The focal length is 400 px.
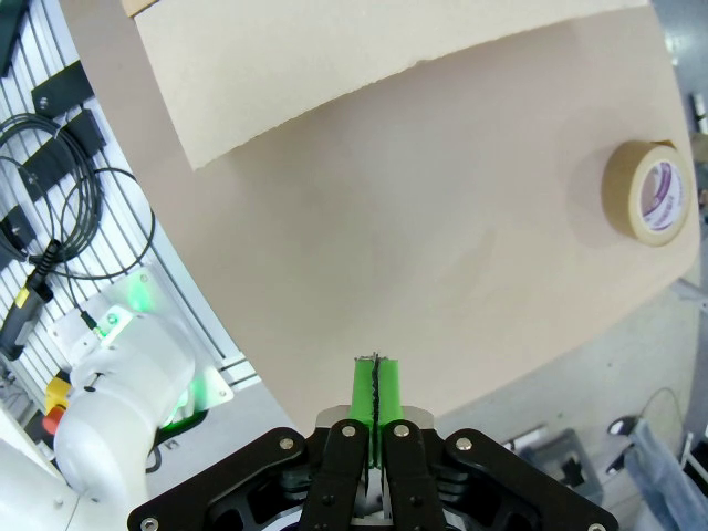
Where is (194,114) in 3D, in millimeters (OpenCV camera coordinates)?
(-88, -88, 195)

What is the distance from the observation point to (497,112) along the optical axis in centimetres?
33.5

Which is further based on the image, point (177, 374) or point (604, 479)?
point (604, 479)

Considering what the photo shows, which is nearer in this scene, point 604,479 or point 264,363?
point 264,363

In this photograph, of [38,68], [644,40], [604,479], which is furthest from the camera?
[604,479]

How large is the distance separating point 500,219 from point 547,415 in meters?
1.63

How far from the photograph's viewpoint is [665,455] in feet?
4.62

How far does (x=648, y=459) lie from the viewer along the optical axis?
4.940 feet

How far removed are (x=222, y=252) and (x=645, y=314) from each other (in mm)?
1878

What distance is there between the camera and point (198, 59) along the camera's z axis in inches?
7.53

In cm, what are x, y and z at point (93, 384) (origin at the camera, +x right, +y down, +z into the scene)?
(-29.0, 12.1, 36.8)

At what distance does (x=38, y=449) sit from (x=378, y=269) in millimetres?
724

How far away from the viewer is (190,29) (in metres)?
0.19

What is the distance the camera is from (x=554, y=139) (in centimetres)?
34.8

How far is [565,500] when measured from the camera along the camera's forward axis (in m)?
0.07

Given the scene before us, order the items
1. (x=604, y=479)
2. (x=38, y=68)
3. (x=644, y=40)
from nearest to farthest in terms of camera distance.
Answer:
(x=644, y=40)
(x=38, y=68)
(x=604, y=479)

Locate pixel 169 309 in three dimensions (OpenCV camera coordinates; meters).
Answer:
(-0.259, 0.047, 0.522)

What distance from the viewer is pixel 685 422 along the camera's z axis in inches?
74.55

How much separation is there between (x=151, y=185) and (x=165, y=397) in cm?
27.2

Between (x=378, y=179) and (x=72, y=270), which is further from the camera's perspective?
(x=72, y=270)

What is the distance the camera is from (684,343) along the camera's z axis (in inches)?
63.55

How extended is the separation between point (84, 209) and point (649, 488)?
2.35m

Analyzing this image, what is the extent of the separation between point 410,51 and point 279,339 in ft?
0.97
